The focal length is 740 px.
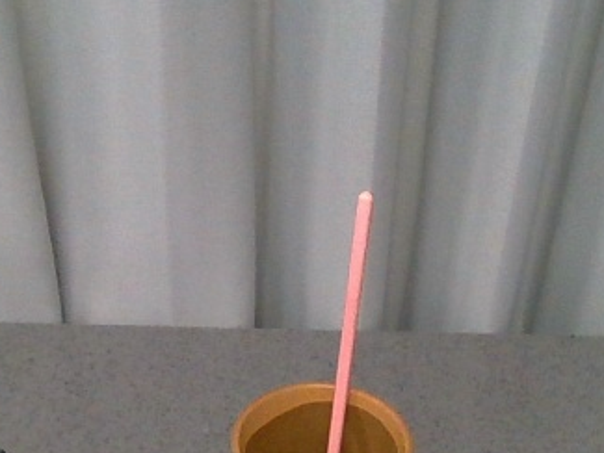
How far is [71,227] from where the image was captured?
2.041 ft

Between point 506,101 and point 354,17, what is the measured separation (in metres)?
0.135

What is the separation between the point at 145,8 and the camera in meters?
0.521

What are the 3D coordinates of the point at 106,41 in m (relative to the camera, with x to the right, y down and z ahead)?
(-0.142, -0.134, 0.543)

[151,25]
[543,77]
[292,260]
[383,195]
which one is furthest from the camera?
[292,260]

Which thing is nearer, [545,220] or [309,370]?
[309,370]

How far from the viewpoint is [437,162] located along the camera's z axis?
637 mm

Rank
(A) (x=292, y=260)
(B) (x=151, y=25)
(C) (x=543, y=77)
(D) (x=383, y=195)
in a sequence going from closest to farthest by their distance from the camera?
1. (B) (x=151, y=25)
2. (C) (x=543, y=77)
3. (D) (x=383, y=195)
4. (A) (x=292, y=260)

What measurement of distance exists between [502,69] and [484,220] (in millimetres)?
121

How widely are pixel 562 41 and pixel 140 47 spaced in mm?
303

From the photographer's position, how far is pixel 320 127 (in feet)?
1.942

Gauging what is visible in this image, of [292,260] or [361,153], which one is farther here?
[292,260]

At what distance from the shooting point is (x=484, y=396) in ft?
1.869

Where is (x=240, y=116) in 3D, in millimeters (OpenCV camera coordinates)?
(-47, -83, 571)

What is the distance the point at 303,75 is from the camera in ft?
1.904

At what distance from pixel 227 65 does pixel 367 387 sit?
10.41 inches

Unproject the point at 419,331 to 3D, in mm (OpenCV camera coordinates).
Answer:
(110, 101, 709)

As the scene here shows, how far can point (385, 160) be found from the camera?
0.594 metres

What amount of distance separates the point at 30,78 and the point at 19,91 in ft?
0.074

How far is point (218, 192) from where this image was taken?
58.8cm

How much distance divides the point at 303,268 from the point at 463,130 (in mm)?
173

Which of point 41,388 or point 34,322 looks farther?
point 34,322

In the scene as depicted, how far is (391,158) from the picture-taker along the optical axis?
1.965ft
